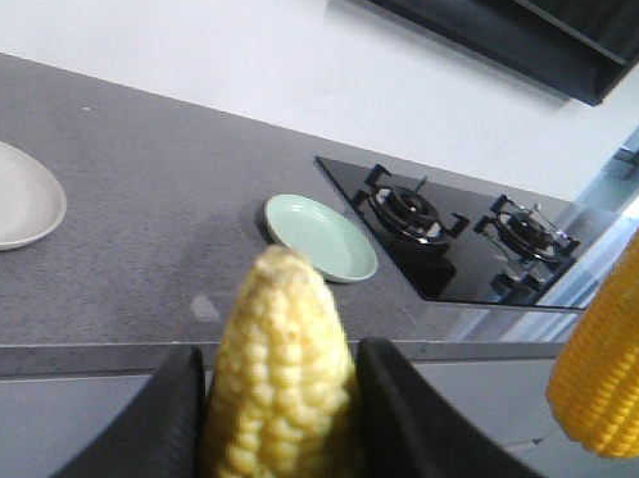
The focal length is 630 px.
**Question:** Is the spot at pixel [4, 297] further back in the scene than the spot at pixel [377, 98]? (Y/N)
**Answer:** N

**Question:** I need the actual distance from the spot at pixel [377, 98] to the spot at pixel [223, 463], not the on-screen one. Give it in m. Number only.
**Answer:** 1.380

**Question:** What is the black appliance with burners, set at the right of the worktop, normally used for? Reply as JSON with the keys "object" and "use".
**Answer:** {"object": "gas hob", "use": "cooking food in pots and pans"}

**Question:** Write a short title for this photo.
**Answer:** Kitchen counter seen from a gripper

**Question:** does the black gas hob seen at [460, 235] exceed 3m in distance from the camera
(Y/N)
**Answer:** N

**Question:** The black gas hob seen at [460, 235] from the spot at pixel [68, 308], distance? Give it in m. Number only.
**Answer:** 0.873

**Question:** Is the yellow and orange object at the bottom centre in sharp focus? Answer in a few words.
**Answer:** No, it's blurry

